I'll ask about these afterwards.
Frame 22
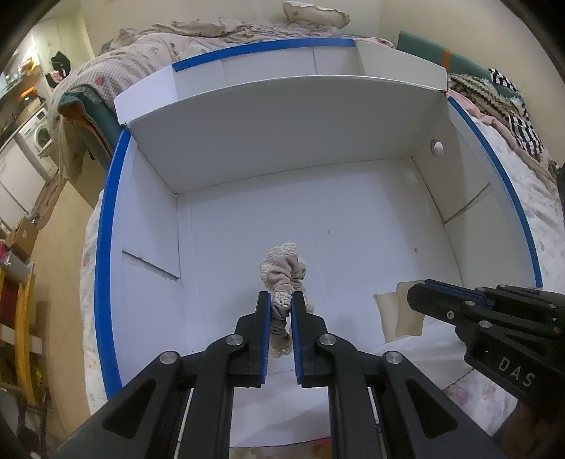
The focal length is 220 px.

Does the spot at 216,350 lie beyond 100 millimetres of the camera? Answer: no
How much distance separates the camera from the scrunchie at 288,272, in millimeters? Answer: roughly 133 millimetres
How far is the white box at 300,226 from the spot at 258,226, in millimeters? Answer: roughly 44 millimetres
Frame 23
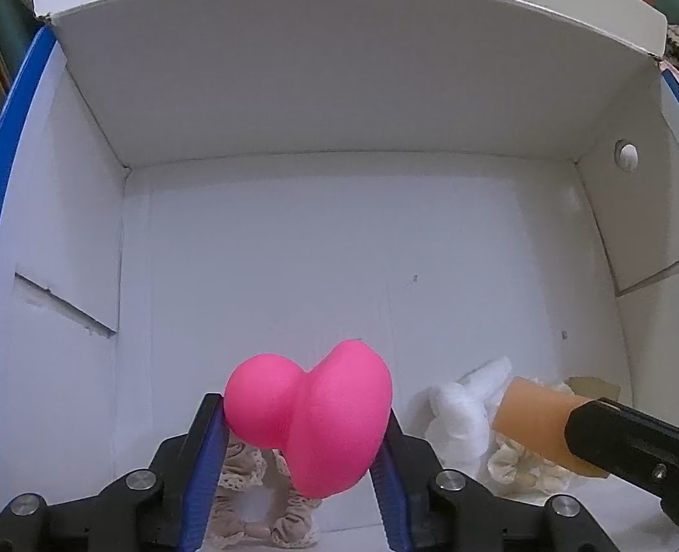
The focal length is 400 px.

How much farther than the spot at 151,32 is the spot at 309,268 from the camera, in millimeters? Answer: roughly 78 millimetres
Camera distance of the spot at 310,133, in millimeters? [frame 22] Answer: roughly 202 millimetres
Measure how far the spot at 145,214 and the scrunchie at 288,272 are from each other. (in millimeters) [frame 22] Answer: roughly 135 millimetres
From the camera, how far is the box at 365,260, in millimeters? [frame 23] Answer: roughly 220 millimetres
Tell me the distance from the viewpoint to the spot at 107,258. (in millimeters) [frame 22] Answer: roughly 103 millimetres
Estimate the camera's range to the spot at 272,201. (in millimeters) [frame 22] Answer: roughly 238 millimetres
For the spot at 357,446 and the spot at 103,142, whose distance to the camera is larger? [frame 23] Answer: the spot at 103,142
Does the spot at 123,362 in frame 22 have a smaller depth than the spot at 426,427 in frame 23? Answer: yes
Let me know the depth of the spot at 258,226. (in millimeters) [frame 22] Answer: roughly 228 millimetres
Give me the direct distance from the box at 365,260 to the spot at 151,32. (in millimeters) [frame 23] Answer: roughly 158 millimetres
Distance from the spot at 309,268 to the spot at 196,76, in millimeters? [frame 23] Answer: roughly 116 millimetres
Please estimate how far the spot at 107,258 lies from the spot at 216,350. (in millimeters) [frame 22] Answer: roughly 94 millimetres
